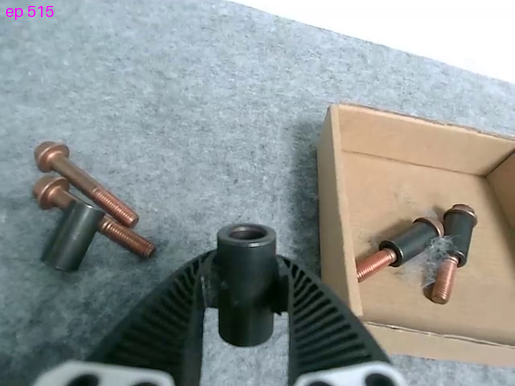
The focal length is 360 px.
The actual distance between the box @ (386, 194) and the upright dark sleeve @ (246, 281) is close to 0.177 m.
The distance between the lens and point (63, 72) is 0.274 m.
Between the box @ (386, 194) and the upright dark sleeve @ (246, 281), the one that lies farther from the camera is the box.
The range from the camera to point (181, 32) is 0.340 m.
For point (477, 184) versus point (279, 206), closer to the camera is point (279, 206).
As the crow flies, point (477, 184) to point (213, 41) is 0.261 m.
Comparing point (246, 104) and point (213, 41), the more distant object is point (213, 41).
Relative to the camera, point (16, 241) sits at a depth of 0.188 m.
